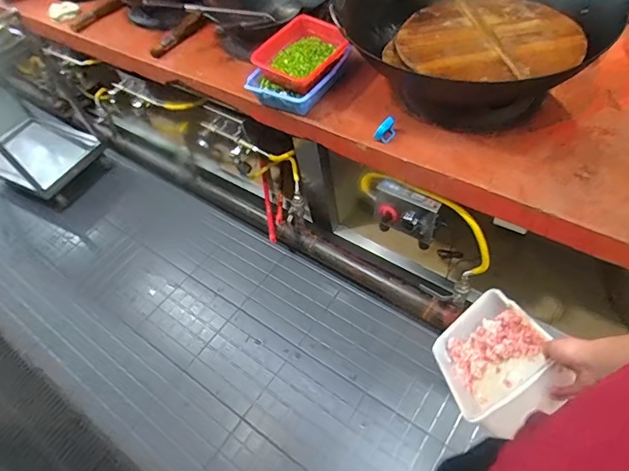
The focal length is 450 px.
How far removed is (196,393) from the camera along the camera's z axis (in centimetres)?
162.5

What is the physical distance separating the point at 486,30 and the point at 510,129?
10.49 inches

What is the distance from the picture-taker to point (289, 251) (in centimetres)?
191.2

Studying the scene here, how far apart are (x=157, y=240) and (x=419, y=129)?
1412 millimetres

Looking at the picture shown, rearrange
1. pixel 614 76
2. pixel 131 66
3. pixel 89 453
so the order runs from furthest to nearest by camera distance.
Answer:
pixel 131 66 > pixel 89 453 > pixel 614 76

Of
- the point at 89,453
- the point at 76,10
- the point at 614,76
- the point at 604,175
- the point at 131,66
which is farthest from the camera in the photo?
the point at 76,10

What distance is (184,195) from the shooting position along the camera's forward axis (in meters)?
2.276

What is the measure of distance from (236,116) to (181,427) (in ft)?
3.521

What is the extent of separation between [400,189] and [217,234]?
1069mm

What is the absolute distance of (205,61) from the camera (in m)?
1.578

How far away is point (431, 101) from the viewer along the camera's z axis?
1083mm

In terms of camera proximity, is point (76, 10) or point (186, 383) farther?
point (76, 10)

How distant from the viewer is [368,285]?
1681mm

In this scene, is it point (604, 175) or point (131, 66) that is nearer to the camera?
point (604, 175)

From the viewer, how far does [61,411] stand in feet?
5.427

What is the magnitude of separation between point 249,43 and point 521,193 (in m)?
1.066

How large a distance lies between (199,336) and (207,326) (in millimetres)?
50

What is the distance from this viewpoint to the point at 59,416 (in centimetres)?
164.3

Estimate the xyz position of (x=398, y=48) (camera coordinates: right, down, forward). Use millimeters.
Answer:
(216, -479, 1109)

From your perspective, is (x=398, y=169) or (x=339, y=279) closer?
(x=398, y=169)

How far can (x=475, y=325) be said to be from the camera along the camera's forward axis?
3.287 ft

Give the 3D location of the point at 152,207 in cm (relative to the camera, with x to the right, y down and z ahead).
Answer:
(-79.8, -14.3, 225.8)

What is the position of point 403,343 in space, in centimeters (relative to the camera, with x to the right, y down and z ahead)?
(32.1, 38.5, 159.8)
